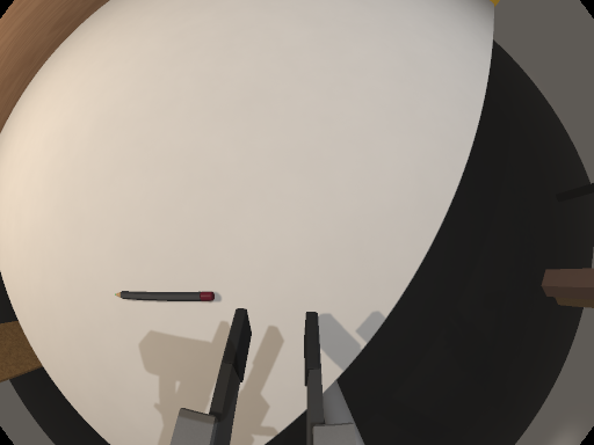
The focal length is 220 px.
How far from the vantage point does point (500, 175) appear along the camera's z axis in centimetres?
124.6

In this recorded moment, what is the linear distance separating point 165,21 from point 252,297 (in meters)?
0.46

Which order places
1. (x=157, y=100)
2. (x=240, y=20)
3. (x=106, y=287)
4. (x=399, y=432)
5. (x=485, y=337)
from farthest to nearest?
(x=485, y=337) → (x=399, y=432) → (x=240, y=20) → (x=157, y=100) → (x=106, y=287)

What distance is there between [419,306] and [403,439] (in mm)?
1109

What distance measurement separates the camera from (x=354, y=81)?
0.21 metres

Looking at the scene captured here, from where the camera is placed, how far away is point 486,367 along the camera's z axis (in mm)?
1031

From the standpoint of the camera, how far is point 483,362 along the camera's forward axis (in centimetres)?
103.8

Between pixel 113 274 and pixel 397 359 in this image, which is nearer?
pixel 113 274

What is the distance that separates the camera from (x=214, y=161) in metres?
0.19

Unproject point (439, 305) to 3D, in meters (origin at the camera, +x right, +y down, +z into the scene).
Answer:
(0.848, 0.495, 1.088)

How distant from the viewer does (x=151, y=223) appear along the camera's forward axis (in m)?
0.18

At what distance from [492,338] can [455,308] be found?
0.59m

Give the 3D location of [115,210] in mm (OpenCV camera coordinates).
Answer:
(-191, -13, 182)

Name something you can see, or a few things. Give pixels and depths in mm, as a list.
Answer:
- pencil (167, 296): 167 mm

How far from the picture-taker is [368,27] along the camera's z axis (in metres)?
0.23

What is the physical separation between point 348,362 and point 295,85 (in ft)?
0.93

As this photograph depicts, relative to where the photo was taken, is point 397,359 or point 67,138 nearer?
point 67,138

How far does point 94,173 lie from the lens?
186 millimetres
